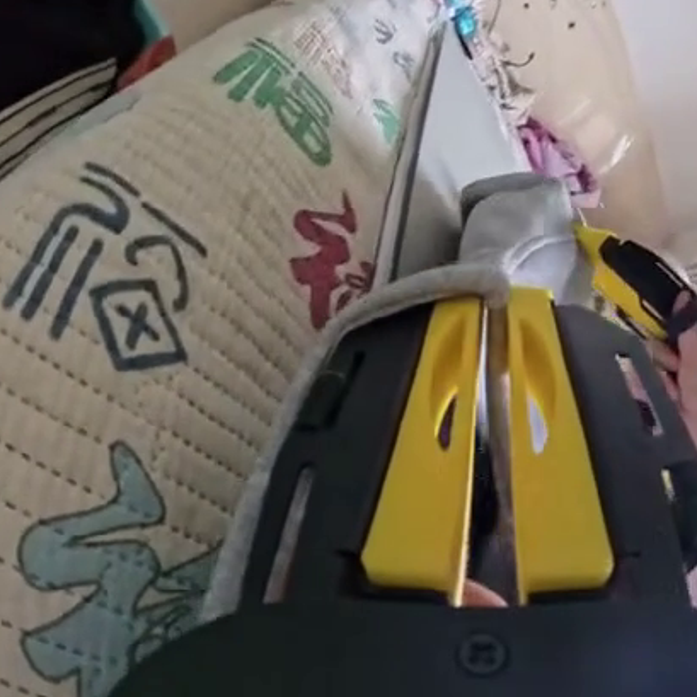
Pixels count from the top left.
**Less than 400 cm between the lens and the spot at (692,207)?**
yep

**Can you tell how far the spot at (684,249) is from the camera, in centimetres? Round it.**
219

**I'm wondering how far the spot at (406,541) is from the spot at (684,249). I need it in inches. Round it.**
113

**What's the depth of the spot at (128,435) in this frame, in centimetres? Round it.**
14

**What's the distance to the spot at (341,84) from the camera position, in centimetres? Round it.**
38

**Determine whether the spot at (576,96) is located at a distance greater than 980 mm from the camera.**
yep

